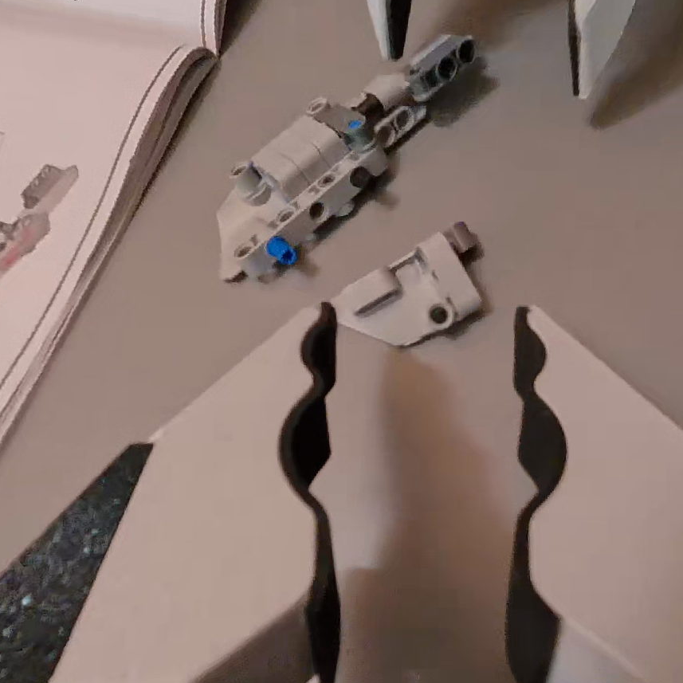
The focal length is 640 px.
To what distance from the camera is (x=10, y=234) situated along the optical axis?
22.9 centimetres

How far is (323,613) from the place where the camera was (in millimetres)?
71

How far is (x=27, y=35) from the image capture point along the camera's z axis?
254 millimetres

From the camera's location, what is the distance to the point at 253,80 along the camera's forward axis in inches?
9.28

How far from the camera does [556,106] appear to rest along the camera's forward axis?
198 millimetres

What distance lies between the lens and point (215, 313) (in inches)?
7.94

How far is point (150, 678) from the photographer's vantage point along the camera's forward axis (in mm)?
65

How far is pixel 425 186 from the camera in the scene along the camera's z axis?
199 millimetres

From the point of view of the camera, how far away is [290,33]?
24.0 centimetres
